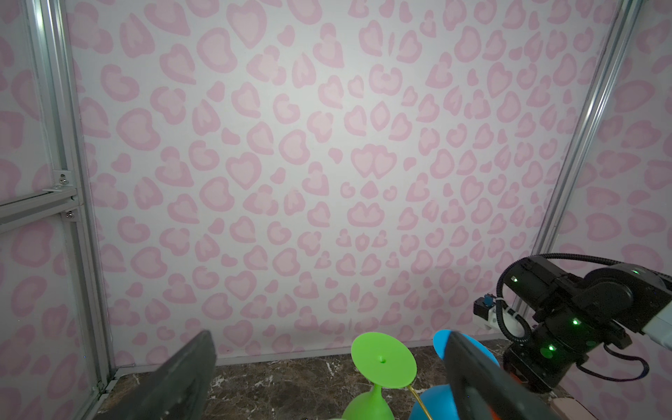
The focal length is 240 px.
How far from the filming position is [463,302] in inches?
29.88

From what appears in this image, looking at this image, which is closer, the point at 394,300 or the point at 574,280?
the point at 574,280

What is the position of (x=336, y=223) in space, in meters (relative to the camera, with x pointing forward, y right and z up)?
(0.597, 0.025, -0.033)

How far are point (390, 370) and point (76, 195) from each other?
0.58 meters

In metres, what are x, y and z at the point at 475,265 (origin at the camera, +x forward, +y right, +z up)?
(0.731, 0.465, -0.162)

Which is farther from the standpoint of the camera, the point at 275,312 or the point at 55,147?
the point at 275,312

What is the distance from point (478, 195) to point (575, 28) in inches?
17.48

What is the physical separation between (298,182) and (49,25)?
46.4 cm

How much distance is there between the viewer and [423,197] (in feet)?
2.08

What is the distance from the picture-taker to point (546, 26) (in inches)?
22.81

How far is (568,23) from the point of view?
587 millimetres

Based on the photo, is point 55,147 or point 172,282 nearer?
point 55,147

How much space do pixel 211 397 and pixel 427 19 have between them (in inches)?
35.91

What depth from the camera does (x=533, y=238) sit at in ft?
2.46

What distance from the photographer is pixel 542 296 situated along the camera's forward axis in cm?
37.7

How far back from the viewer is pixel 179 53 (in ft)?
1.44

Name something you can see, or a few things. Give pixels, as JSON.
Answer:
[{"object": "green glass", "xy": [383, 358]}]

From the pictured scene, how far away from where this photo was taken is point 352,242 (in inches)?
24.40
